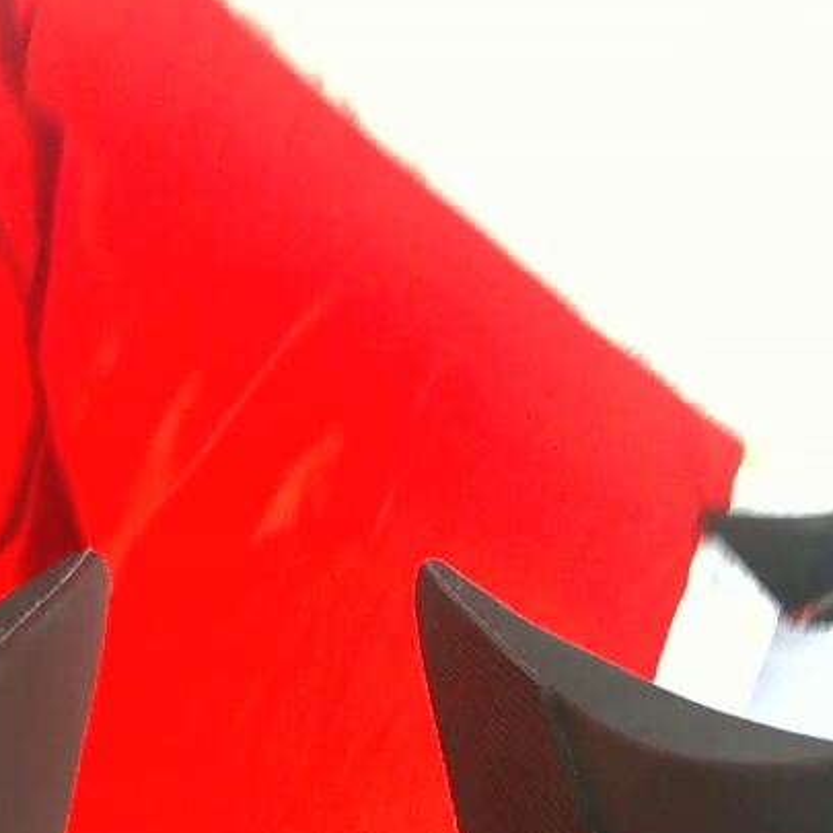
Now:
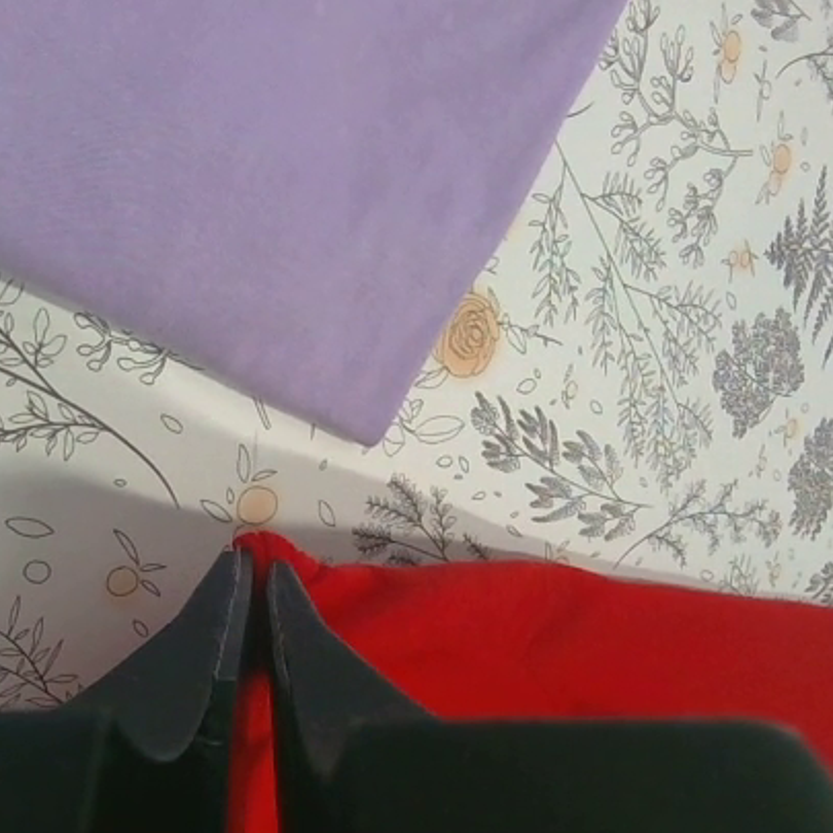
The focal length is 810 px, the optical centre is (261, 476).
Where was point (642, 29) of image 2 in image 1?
out of view
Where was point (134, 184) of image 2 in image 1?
out of view
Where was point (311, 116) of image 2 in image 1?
out of view
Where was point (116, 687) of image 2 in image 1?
on the gripper
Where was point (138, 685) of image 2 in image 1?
on the gripper
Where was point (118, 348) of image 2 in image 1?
out of view
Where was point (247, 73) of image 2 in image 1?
out of view
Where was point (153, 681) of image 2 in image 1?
on the gripper
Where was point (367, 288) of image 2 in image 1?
out of view
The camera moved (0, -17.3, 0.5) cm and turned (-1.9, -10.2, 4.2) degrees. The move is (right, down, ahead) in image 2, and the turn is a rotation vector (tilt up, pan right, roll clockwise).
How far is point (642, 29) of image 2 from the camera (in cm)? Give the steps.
In image 1: out of view, so can't triangulate
Depth ≈ 26.6 cm
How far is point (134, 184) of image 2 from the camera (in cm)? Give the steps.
In image 1: out of view, so can't triangulate
Depth ≈ 16.1 cm
